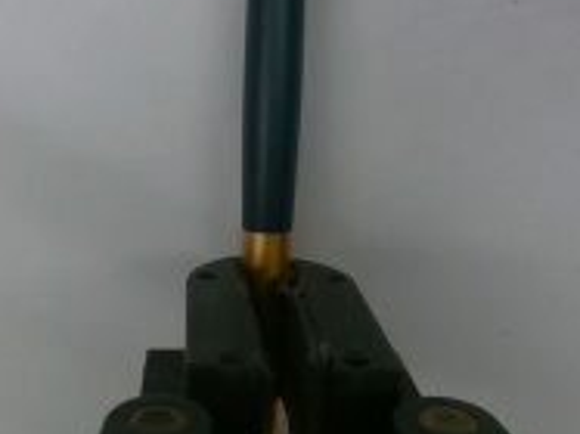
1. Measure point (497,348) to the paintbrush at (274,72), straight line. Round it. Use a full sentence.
Measured in 3D, the distance from point (497,348) to the paintbrush at (274,72) is 6 centimeters.
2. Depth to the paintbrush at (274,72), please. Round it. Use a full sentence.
The distance from the camera to the paintbrush at (274,72) is 8 centimeters.
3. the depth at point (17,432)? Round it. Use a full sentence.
From the viewpoint of this photo, point (17,432) is 11 centimeters away.
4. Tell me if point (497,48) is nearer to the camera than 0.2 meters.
yes
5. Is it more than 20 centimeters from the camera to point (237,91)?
no
